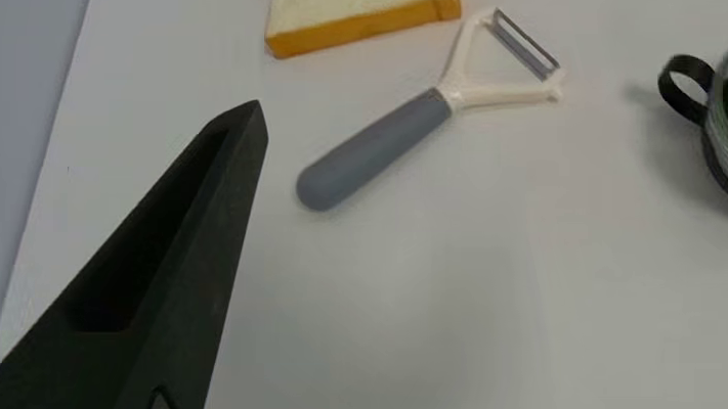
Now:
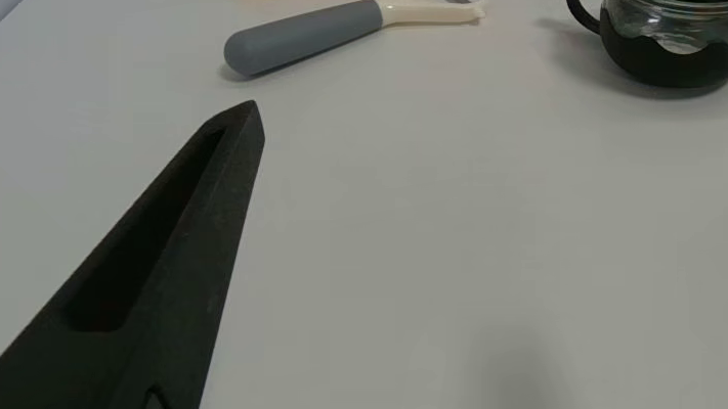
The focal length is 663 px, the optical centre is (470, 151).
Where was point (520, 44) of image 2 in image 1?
[607, 135]
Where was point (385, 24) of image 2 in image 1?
[453, 113]
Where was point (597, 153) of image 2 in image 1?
[705, 322]
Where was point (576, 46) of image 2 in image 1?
[674, 136]
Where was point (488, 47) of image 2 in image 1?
[572, 142]
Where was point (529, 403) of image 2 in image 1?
out of view
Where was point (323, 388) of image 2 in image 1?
out of view
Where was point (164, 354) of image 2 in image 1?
on the gripper
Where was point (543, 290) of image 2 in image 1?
out of view
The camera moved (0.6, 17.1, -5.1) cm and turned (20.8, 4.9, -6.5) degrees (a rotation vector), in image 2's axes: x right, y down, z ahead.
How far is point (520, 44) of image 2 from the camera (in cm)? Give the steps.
In image 1: (607, 135)
Lens distortion: small
Corrected for the turn = (607, 135) rotated by (-20.8, -4.9, 6.5) degrees = (542, 396)
Disparity in y = 396 - 44 = 352 px
Pixels from centre = 396 - 151 = 245 px
Depth = (focal length · move down - pixels from centre · move ahead) / disparity = (663 · 17.1 - 245 · (-5.1)) / 352 = (11337.3 - (-1249.5)) / 352 = 12586.8 / 352 = 35.8 cm
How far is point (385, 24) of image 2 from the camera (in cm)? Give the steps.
In image 1: (453, 113)
Lens distortion: small
Corrected for the turn = (453, 113) rotated by (-20.8, -4.9, 6.5) degrees = (384, 355)
Disparity in y = 355 - 24 = 331 px
Pixels from centre = 355 - 151 = 204 px
Depth = (focal length · move down - pixels from centre · move ahead) / disparity = (663 · 17.1 - 204 · (-5.1)) / 331 = (11337.3 - (-1040.4)) / 331 = 12377.7 / 331 = 37.4 cm
